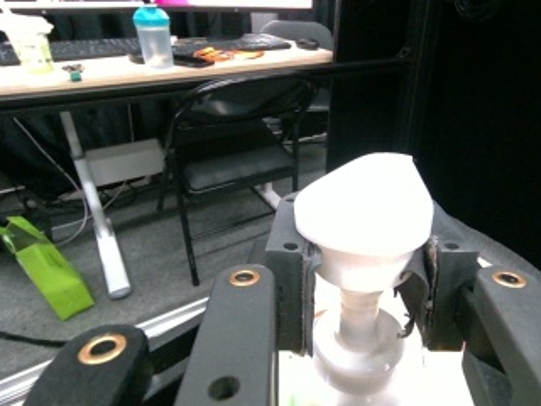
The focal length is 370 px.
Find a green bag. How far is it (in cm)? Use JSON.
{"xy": [54, 276], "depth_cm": 108.3}
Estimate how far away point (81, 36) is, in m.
1.32
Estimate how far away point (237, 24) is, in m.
1.46
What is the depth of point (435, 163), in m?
1.45
